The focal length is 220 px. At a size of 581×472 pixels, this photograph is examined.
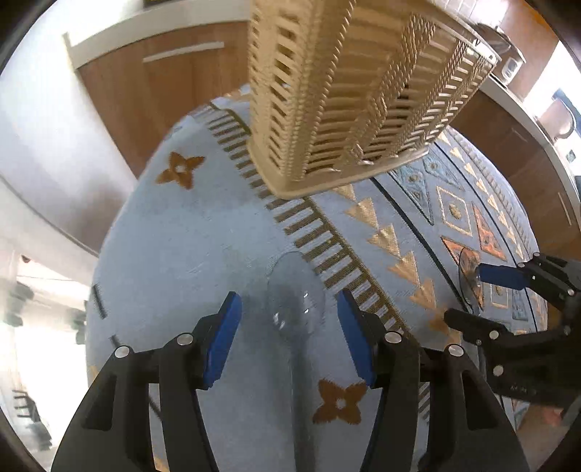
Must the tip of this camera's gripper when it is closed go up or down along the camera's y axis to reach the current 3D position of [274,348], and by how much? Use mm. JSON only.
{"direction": "down", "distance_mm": 31}

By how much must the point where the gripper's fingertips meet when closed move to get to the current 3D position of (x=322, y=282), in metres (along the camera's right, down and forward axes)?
(0.021, -0.007, 0.012)

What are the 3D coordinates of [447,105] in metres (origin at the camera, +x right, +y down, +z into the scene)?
(0.116, -0.100, 0.113)

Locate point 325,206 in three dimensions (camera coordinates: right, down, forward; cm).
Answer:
(2.5, -2.5, 16.1)

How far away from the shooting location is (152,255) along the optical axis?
0.434 feet

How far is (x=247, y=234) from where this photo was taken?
0.482ft

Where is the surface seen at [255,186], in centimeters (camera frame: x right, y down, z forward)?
(-2.6, -4.0, 16.1)

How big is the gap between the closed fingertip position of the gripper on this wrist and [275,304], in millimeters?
11

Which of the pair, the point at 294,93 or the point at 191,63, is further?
the point at 191,63

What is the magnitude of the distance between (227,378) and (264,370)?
0.024m

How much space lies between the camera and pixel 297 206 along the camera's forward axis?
15.9 centimetres

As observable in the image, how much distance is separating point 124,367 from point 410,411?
0.096m

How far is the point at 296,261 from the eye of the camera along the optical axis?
0.475 feet

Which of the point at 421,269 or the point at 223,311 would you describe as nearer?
the point at 223,311

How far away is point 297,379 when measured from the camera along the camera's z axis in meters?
0.119

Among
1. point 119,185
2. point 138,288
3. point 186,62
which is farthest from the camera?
point 119,185

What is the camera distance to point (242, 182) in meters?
0.161

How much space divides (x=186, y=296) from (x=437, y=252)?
0.637 feet

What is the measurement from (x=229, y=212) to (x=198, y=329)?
0.088 metres

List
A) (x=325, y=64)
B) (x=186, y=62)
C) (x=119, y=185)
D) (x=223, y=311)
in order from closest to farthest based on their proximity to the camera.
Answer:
(x=325, y=64) → (x=223, y=311) → (x=186, y=62) → (x=119, y=185)

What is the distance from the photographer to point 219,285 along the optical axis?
133mm

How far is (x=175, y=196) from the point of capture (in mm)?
150

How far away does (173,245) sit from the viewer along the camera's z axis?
13.7 centimetres

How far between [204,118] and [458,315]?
0.287 m

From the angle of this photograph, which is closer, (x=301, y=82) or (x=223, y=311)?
(x=301, y=82)

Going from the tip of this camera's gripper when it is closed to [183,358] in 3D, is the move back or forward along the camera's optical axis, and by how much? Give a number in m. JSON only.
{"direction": "back", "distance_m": 0.066}

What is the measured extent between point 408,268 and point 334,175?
0.089 meters
